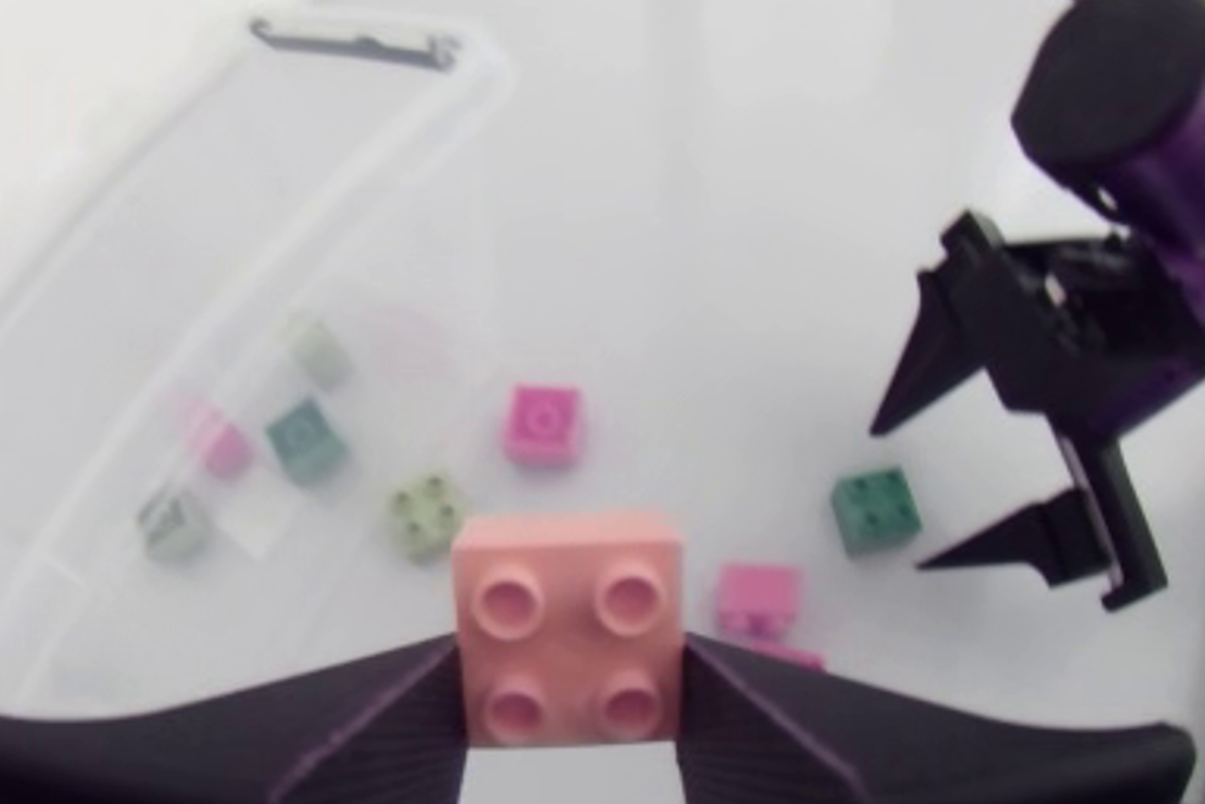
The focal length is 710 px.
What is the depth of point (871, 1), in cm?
49.3
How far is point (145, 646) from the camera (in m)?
0.312
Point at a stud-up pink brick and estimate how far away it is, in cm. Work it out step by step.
Location: (571, 627)
Opposite edges: (457, 633), (679, 626)
Size in pixels = √((679 − 457)² + (633 − 626)²) = 222 px
True size ≈ 2.9 cm
Distance = focal length × true size / size in pixels = 710 × 2.9 / 222 = 9.3 cm
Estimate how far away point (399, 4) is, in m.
0.561
